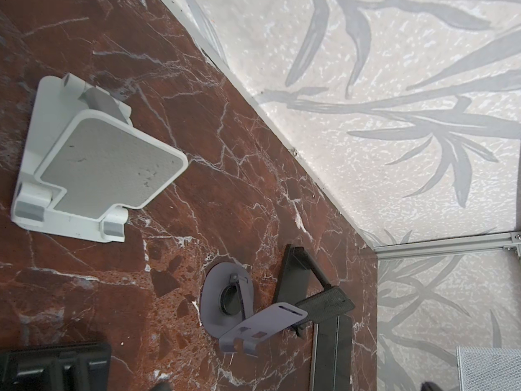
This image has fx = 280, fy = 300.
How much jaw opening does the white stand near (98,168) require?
~10.3 centimetres.

